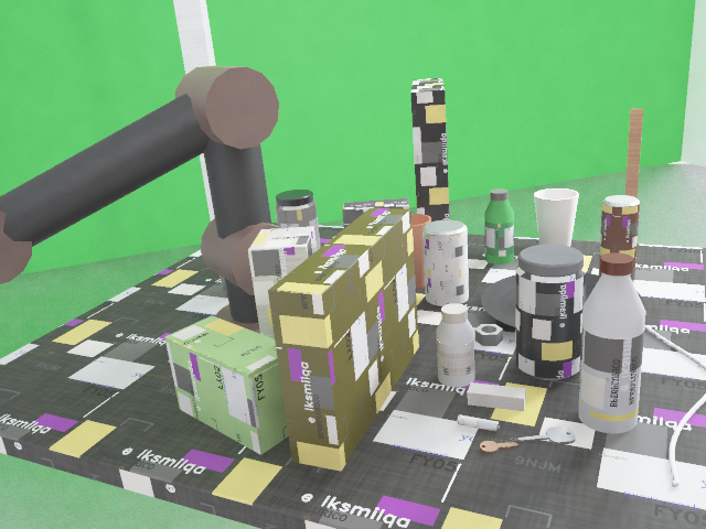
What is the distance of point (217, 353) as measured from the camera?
0.71 m

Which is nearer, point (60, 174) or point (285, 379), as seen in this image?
point (285, 379)

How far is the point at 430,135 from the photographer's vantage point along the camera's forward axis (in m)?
1.05

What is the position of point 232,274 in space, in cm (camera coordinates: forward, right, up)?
(86.9, -15.9, -1.4)

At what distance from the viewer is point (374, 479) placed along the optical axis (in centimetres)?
64.6

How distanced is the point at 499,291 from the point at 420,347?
0.19m

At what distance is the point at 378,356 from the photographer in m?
0.74

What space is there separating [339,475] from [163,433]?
0.22 metres

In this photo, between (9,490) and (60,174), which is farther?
(9,490)

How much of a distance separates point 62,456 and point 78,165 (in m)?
0.35

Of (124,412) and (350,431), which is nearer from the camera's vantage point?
(350,431)

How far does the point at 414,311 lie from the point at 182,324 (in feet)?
1.26

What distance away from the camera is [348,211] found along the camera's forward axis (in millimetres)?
895

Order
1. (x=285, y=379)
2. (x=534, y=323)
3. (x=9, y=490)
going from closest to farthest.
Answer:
(x=285, y=379), (x=534, y=323), (x=9, y=490)

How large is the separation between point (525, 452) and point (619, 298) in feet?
0.59

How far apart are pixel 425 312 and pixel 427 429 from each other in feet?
0.98

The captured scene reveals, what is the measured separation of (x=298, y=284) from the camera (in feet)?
2.03

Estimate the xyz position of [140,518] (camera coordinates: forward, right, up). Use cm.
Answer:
(179.2, -57.7, -69.1)

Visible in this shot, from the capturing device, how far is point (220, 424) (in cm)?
73.8

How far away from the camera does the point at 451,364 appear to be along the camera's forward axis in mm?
780

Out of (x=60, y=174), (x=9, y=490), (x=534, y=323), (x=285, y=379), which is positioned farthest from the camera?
(x=9, y=490)

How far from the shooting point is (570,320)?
75.4 cm

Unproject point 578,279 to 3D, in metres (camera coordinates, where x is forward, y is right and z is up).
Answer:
(0.741, 0.254, -0.017)
